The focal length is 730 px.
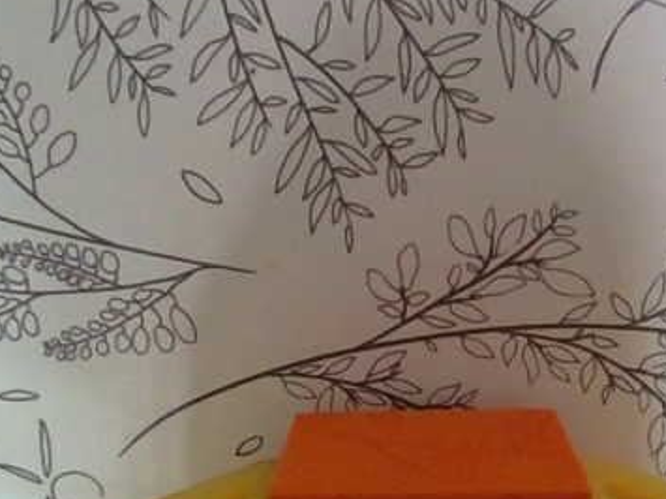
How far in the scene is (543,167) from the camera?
8.7 centimetres

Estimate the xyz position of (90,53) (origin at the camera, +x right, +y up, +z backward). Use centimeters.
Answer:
(-2.8, 2.3, -8.9)

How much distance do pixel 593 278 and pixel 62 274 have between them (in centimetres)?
6.6

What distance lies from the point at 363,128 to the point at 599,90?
0.029m

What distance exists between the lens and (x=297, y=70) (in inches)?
3.44

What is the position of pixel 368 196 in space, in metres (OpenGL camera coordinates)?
(0.005, 0.007, -0.089)

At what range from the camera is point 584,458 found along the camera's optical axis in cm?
8.6

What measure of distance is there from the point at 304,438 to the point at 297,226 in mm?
25

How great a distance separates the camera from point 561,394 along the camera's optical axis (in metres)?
0.092

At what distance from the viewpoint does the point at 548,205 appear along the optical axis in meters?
0.088

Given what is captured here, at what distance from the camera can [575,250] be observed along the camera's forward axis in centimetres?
8.8

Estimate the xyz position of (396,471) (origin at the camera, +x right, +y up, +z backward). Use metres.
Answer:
(0.007, -0.024, -0.078)

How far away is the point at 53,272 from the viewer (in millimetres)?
95

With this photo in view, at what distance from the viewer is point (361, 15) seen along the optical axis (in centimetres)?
8.5

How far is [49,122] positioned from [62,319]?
2.4cm

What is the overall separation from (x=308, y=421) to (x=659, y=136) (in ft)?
0.182

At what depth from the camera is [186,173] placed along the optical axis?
0.091 meters

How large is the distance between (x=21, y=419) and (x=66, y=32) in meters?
0.049

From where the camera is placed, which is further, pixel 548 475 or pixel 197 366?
pixel 197 366
